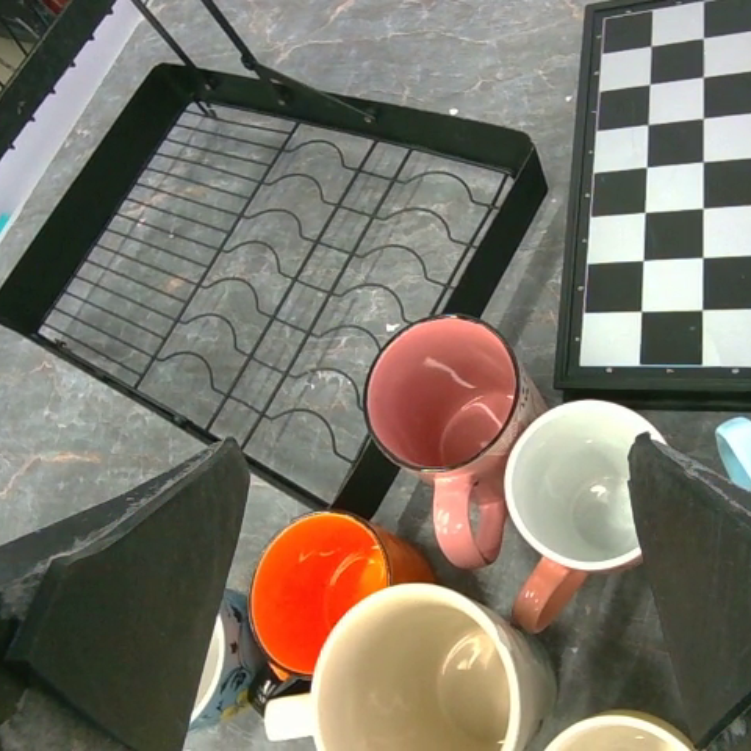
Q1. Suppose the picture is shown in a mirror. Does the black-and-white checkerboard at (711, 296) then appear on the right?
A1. No

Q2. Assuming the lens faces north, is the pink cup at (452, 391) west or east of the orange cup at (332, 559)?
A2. East

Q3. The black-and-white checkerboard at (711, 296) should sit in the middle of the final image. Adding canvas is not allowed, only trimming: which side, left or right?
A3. Left

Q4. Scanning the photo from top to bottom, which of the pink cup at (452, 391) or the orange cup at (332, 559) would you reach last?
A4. The orange cup

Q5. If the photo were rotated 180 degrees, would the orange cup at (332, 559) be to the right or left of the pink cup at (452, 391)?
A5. Right

